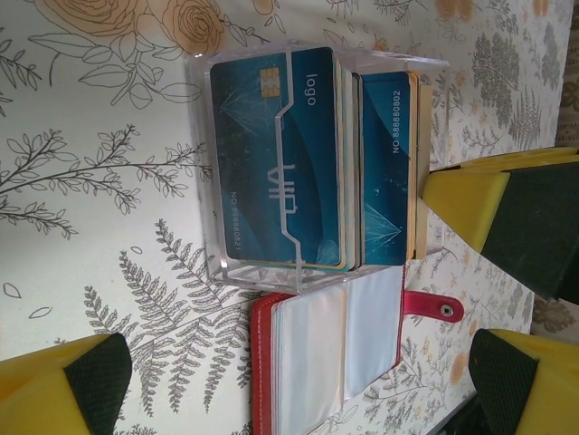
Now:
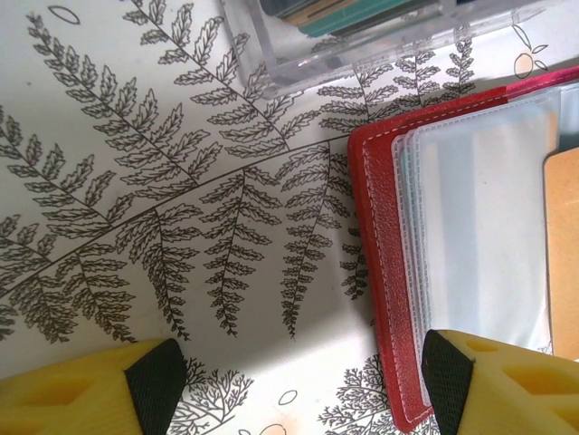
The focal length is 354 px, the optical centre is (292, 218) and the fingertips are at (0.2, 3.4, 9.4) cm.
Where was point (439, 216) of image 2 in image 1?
[289, 341]
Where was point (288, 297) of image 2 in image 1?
[209, 387]
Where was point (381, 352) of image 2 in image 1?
[253, 419]
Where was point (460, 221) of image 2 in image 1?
[300, 344]
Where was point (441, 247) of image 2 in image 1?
[289, 358]
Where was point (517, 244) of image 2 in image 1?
[326, 354]
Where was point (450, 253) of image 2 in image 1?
[293, 361]
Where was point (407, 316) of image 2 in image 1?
[269, 397]
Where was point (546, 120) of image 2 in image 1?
[342, 293]
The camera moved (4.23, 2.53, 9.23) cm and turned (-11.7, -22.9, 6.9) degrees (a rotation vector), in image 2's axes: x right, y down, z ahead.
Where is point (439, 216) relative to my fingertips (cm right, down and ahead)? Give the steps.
Same point in image 1: (289, 341)
Lens distortion: small
Without the rotation = (289, 341) rotated by (11.7, 22.9, -6.9) degrees = (446, 261)
Disparity in y = 261 - 216 = 45 px
Pixels from centre = 261 - 218 = 43 px
Depth = (focal length * move down - pixels from centre * move ahead) / disparity = (354 * 2.53 - 43 * 9.23) / 45 = (895.62 - 396.89) / 45 = 498.73 / 45 = 11.1 cm
Right of the camera = (x - centre x) * depth / focal length = (439 - 292) * 11.1 / 354 = 4.6 cm
Down from the camera = (y - centre y) * depth / focal length = (216 - 218) * 11.1 / 354 = -0.1 cm
Offset = (right, down, depth) - fingertips = (4.6, -0.1, 11.1) - (0.2, 3.4, 9.4) = (4.4, -3.5, 1.7) cm
Between the fingers? no
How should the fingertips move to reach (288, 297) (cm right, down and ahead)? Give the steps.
Same point in image 1: (209, 387)
Lens distortion: small
Without the rotation = (209, 387) rotated by (11.7, 22.9, -6.9) degrees = (369, 304)
Disparity in x = 369 - 288 = 81 px
Pixels from centre = 369 - 292 = 77 px
Depth = (focal length * move right - pixels from centre * move ahead) / disparity = (354 * 4.23 - 77 * 9.23) / 81 = (1497.42 - 710.71) / 81 = 786.71 / 81 = 9.7 cm
Right of the camera = (x - centre x) * depth / focal length = (288 - 292) * 9.7 / 354 = -0.1 cm
Down from the camera = (y - centre y) * depth / focal length = (297 - 218) * 9.7 / 354 = 2.2 cm
Offset = (right, down, depth) - fingertips = (-0.1, 2.2, 9.7) - (0.2, 3.4, 9.4) = (-0.3, -1.2, 0.3) cm
Between the fingers? maybe
